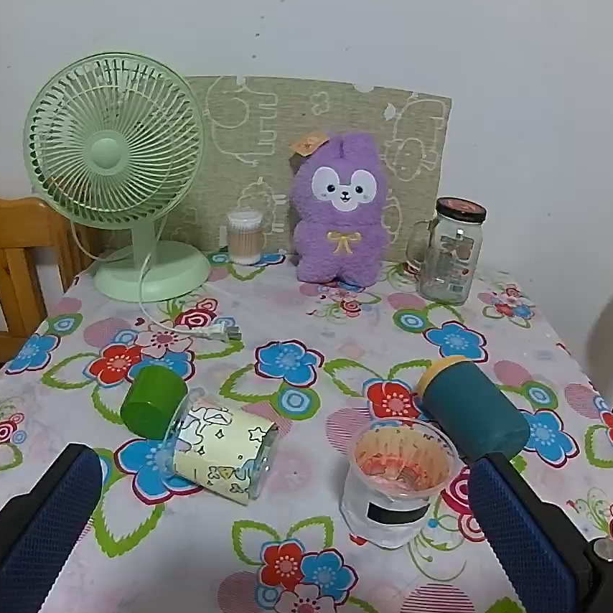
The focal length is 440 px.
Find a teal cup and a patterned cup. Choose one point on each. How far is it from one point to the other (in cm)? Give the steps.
Teal cup: pixel (473, 409), depth ~ 35.6 cm
Patterned cup: pixel (222, 450), depth ~ 29.9 cm
Offset across the image ~ 20.9 cm
Depth offset = 35.6 - 29.9 = 5.7 cm
Straight-line distance = sqrt(offset across the image**2 + depth offset**2) = sqrt(20.9**2 + 5.7**2) = 21.7 cm
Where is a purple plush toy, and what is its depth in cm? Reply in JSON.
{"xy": [339, 209], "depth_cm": 58.7}
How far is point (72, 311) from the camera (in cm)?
54.5
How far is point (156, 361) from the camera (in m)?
0.467
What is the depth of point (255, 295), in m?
0.600
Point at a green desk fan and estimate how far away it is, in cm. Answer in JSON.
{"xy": [119, 179], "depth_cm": 44.9}
